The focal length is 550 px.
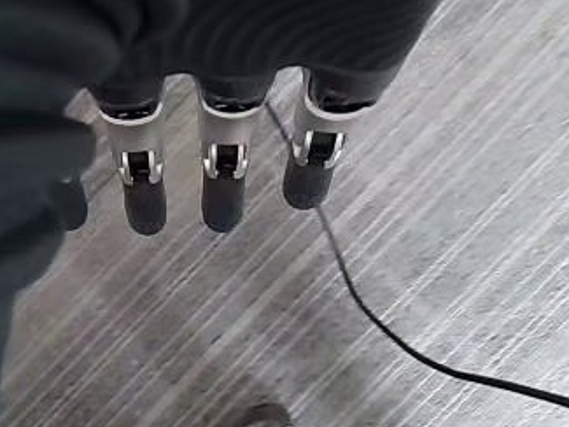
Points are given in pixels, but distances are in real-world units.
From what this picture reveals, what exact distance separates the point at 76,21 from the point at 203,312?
564 mm

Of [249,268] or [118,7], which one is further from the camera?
[249,268]

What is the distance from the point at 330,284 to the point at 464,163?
192 mm

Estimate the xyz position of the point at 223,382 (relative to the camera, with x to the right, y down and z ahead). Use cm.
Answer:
(-6.4, 18.5, 59.0)

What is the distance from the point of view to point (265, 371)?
1.964 ft

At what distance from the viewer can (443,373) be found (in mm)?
629

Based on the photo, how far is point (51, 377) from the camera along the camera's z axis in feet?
1.845

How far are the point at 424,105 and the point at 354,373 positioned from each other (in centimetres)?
29.8

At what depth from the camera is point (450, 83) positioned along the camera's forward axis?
2.216 feet

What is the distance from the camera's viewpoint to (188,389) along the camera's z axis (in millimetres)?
583

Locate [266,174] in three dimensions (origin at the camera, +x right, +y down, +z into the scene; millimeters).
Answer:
(-20, -42, 630)

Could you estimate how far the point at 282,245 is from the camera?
2.040 feet

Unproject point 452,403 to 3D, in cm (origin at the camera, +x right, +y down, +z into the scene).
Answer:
(18.0, 20.7, 62.5)

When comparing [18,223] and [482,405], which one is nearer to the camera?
[18,223]

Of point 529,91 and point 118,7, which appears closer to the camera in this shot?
point 118,7

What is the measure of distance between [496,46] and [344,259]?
27.6cm

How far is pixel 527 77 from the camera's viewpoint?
0.688 m

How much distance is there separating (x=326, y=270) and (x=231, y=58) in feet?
1.775

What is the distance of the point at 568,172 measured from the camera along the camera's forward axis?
2.231 ft

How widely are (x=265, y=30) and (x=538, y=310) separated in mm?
643

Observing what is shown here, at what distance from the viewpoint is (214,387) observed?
1.929ft
